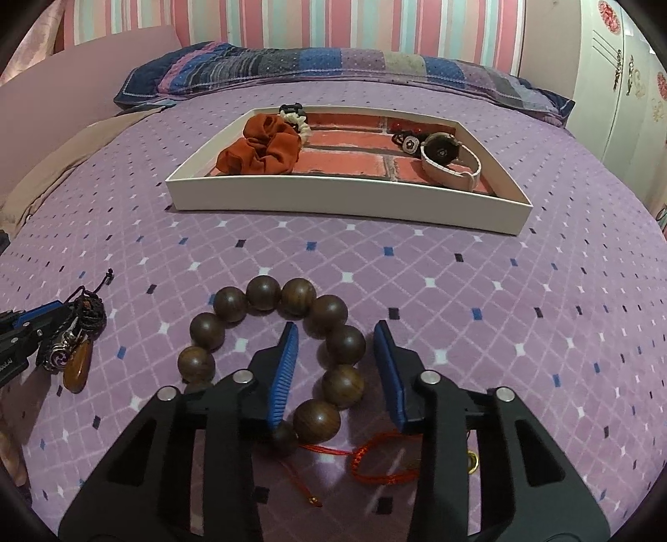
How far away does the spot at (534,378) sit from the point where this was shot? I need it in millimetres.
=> 103 mm.
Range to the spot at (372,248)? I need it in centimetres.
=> 17.7 cm.
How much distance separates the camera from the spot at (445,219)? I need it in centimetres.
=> 19.2 cm.
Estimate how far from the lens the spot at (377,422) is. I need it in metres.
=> 0.099 m.
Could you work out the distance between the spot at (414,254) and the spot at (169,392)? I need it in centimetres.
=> 16.2 cm.
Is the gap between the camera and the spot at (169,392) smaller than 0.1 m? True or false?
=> True.
